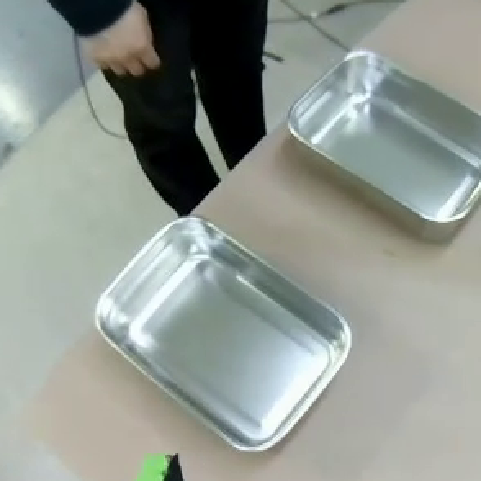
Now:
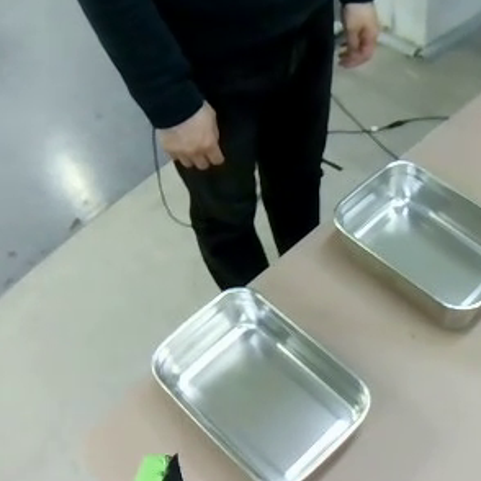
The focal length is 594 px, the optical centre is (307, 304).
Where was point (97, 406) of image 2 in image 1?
[51, 339]
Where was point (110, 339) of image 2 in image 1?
[56, 266]
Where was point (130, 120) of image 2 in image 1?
[55, 33]
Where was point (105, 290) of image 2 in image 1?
[45, 215]
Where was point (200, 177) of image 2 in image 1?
[133, 84]
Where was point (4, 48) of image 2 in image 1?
out of view
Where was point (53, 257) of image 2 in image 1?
out of view
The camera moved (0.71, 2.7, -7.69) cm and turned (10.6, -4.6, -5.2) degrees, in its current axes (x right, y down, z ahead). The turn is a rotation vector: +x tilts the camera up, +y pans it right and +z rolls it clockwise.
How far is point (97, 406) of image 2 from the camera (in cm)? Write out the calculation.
Match in image 1: (51, 339)
Lens distortion: too large to triangulate
Depth ≈ 152.2 cm
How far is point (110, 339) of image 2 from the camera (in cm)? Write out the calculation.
Match in image 1: (56, 266)
Lens distortion: too large to triangulate
Depth ≈ 163.1 cm
